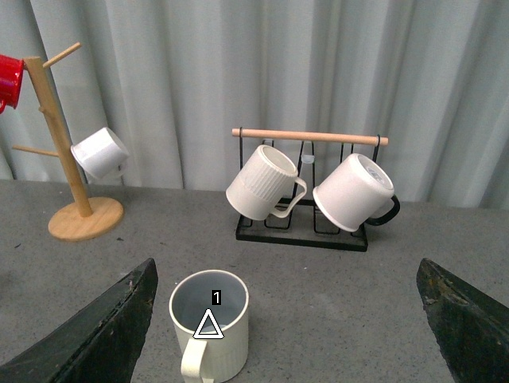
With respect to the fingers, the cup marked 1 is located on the left.
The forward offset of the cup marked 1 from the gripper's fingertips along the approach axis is 19 centimeters.
